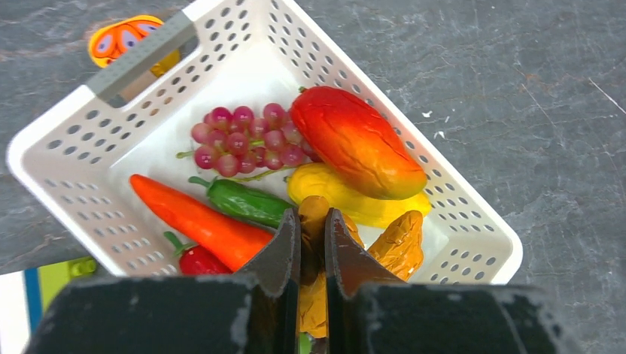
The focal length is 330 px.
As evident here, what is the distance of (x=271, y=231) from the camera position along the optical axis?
278mm

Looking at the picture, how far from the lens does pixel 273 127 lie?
0.27 metres

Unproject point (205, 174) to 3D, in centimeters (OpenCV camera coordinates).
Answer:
(-9.3, -0.2, 28.3)

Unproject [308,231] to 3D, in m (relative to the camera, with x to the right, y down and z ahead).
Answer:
(-0.002, 0.019, 0.116)

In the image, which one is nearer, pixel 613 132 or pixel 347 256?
pixel 347 256

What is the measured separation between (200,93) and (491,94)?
0.976ft

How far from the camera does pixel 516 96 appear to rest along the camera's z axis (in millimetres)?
347

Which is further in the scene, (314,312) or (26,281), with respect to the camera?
(26,281)

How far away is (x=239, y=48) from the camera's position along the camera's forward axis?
29.2 cm

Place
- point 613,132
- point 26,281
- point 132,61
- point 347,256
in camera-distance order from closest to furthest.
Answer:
1. point 347,256
2. point 132,61
3. point 26,281
4. point 613,132

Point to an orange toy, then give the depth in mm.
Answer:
(123, 37), 265 mm

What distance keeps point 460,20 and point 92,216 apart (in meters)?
0.39

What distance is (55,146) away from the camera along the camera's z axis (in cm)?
21.8

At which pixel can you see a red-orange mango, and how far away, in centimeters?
(356,141), 22.0 centimeters

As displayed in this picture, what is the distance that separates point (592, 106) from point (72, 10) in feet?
1.78

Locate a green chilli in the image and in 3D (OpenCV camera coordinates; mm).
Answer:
(244,202), at (-55, 20, 262)

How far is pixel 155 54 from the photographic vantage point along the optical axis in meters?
0.22

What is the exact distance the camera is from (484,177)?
329 millimetres

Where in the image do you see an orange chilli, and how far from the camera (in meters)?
(194,221), 0.251 meters

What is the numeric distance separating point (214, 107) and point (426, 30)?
23.4cm

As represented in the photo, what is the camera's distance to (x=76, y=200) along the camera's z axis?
0.714 ft
